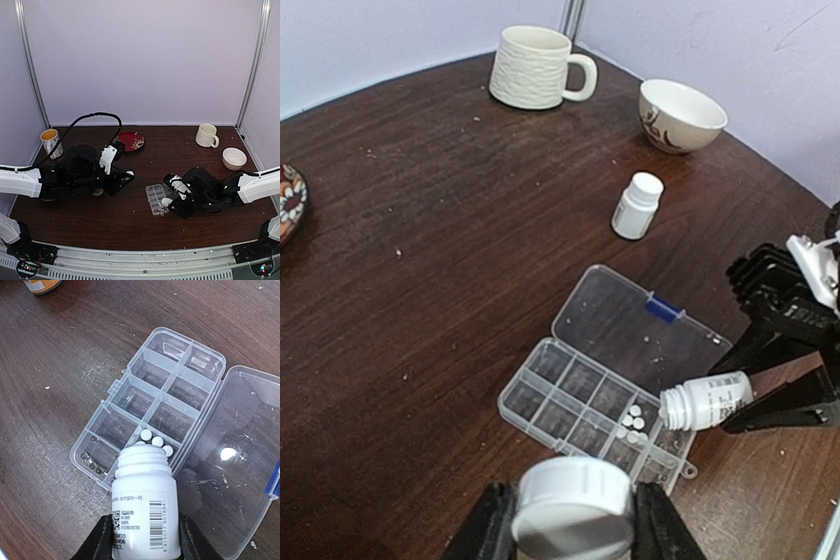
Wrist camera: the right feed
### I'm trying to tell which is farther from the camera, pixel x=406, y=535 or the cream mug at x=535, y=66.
My answer is the cream mug at x=535, y=66.

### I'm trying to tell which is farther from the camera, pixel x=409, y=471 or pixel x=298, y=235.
My answer is pixel x=298, y=235.

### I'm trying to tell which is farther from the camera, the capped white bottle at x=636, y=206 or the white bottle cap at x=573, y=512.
My answer is the capped white bottle.

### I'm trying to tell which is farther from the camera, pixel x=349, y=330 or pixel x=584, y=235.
My answer is pixel x=584, y=235.

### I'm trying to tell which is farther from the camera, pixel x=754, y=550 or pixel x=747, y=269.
My answer is pixel x=754, y=550.

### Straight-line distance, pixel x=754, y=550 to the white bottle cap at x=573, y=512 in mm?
248 mm

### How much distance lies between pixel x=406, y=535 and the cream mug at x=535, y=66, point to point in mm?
My estimate is 486 mm.

